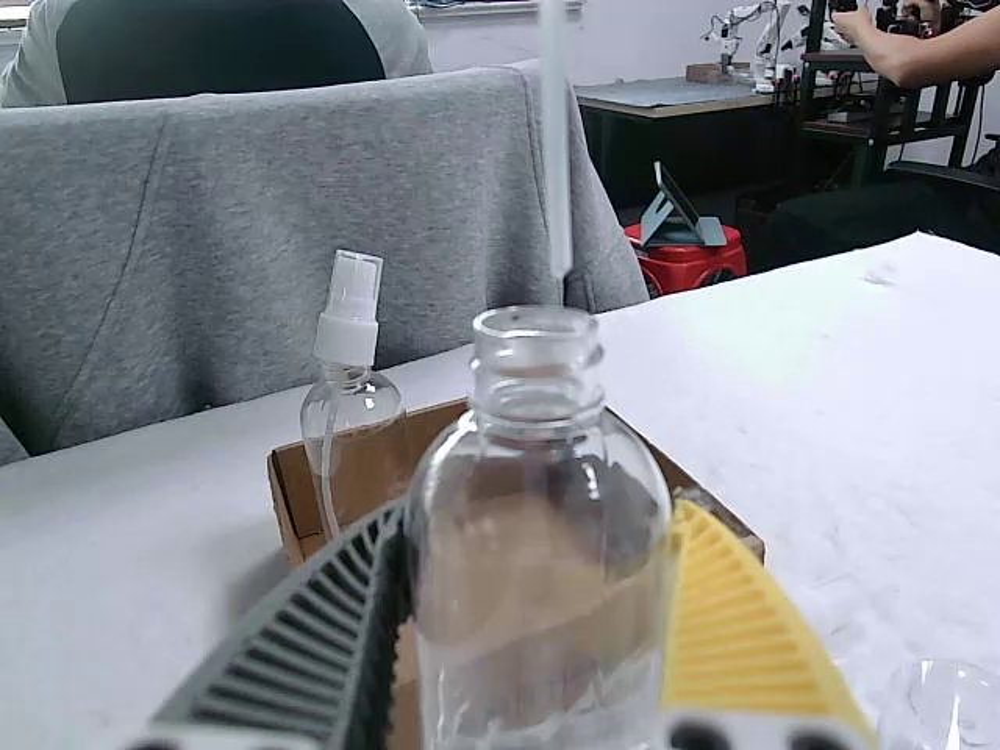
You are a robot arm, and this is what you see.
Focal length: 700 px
<question>If the small translucent white cap near column 349, row 328 were pushed sideways toward the image's middle, would it go left or right? Answer in JSON.</question>
<answer>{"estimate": "right"}</answer>
<question>If the camera swivels sideways, in which direction, right or left, does the box near column 292, row 492 get centred before it is lost? Answer in JSON.</question>
<answer>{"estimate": "left"}</answer>
